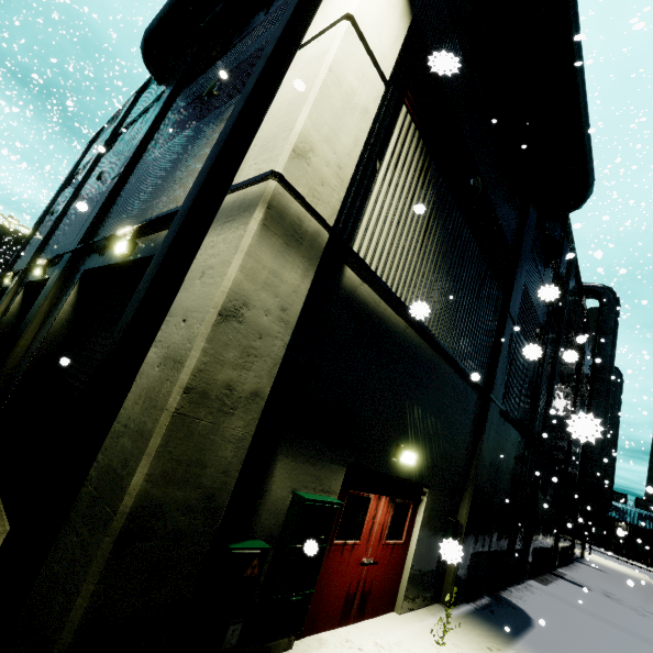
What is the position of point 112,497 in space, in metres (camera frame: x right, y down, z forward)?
(-1.74, 1.40, 2.88)

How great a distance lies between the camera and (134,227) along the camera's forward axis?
20.1 ft

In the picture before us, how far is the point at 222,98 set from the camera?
7.29 m

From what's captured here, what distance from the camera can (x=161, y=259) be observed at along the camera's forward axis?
7.41 ft

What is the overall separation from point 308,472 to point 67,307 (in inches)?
281

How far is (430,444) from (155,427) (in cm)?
565

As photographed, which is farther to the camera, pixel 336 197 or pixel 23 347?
pixel 23 347

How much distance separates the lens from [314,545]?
4.09 meters

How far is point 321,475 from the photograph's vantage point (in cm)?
469

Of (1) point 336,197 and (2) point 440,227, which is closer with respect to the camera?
(1) point 336,197

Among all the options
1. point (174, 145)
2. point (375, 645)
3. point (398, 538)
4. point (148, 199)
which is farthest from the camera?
point (174, 145)

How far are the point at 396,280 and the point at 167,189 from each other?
4.72 metres

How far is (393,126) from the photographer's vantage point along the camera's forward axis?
5526mm

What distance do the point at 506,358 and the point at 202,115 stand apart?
31.9 ft

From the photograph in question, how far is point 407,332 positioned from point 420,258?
138 cm

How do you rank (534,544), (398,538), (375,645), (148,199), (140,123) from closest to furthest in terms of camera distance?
(375,645) < (398,538) < (148,199) < (140,123) < (534,544)

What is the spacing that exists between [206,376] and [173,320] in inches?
33.2

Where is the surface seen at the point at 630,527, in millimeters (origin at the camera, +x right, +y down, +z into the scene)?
(54756, 36198, 61796)

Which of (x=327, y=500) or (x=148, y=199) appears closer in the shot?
(x=327, y=500)

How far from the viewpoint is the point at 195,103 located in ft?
28.7

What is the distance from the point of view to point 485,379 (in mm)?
9290

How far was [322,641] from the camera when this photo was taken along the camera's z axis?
482cm

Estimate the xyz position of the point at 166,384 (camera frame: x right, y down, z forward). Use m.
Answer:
(-1.42, 0.52, 3.14)
